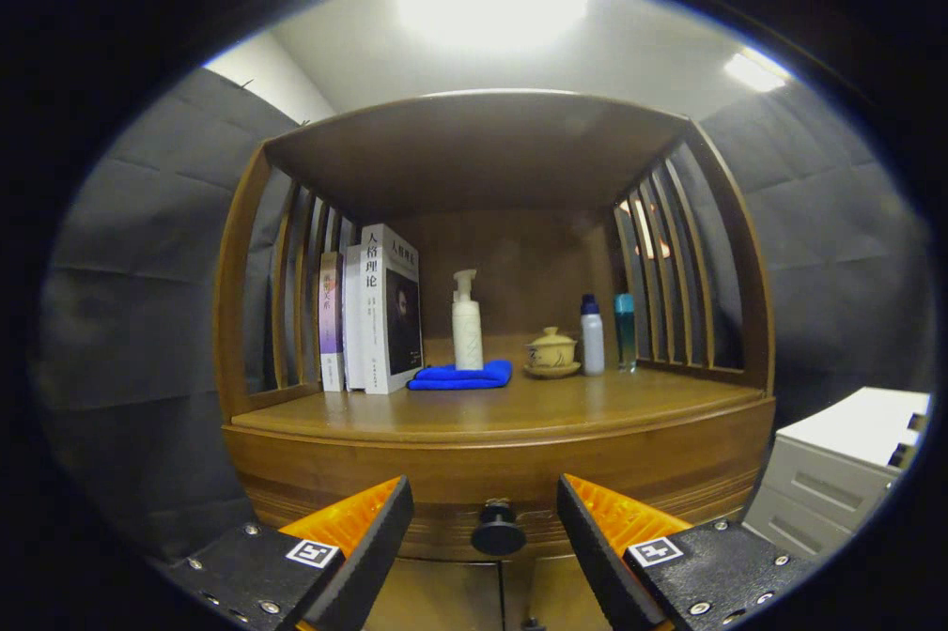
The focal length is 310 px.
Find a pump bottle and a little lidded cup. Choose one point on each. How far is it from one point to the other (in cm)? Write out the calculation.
Pump bottle: pixel (466, 324), depth: about 45.0 cm
Little lidded cup: pixel (551, 351), depth: about 43.6 cm
Offset in the image plane: about 13.2 cm
Depth offset = 45.0 - 43.6 = 1.4 cm
Total distance = sqrt(offset in the image plane^2 + depth offset^2) = sqrt(13.2^2 + 1.4^2) = 13.3 cm
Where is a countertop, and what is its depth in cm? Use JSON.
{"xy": [532, 408], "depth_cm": 26.7}
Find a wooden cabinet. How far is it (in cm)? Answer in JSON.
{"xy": [325, 469], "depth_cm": 20.1}
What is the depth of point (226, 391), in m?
0.215
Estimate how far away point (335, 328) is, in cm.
39.3
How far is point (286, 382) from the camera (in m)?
0.322
